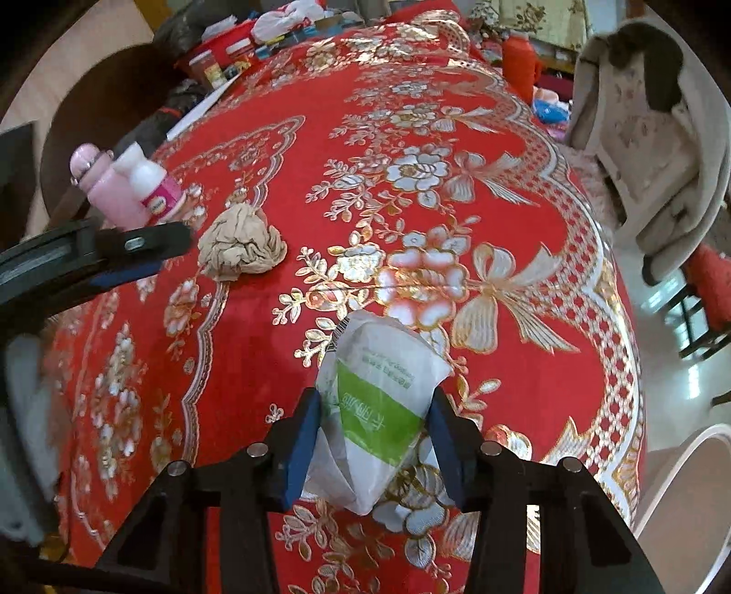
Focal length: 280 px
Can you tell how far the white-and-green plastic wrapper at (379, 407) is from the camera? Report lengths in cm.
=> Around 10.1 centimeters.
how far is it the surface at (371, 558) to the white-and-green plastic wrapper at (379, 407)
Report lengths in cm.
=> Roughly 7.9 centimeters.
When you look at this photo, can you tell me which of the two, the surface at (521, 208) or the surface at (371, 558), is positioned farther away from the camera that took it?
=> It's the surface at (521, 208).
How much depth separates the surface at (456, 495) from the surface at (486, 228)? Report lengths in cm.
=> My estimate is 8.7 centimeters.
